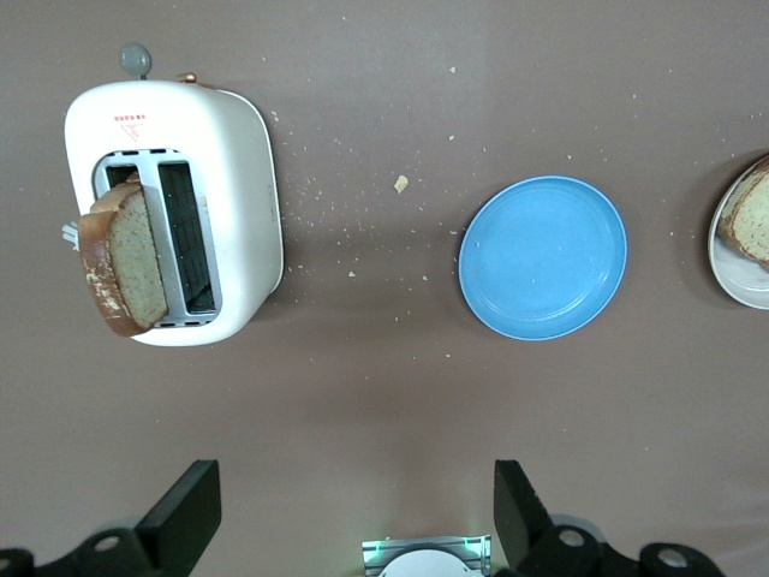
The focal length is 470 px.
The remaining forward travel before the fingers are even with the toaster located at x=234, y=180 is 0.24 meters.
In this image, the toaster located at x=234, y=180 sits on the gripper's left.
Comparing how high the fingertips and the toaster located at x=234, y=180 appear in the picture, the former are lower.
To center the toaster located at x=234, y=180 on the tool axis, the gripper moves 0.12 meters to the left and 0.14 meters up.
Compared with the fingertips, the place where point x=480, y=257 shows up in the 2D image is higher.
